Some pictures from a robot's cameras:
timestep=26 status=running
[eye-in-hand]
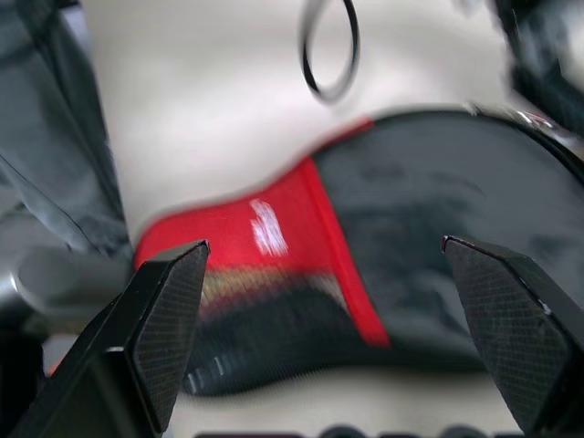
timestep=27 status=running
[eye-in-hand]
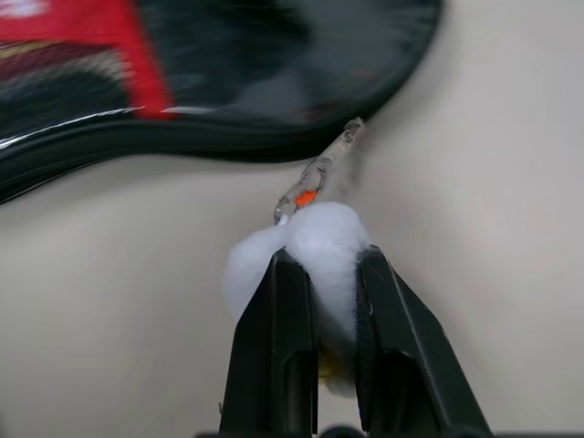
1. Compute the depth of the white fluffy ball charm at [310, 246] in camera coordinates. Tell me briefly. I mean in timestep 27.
About 78 mm from the camera.
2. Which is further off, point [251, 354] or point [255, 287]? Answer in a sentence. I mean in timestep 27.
Point [255, 287] sits farther back.
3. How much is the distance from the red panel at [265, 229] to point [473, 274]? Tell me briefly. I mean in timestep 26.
Close to 145 mm.
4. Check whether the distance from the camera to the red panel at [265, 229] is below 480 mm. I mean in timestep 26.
yes
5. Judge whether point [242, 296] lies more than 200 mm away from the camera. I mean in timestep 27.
no
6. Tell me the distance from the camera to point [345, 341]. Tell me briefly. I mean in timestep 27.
Depth: 74 mm.
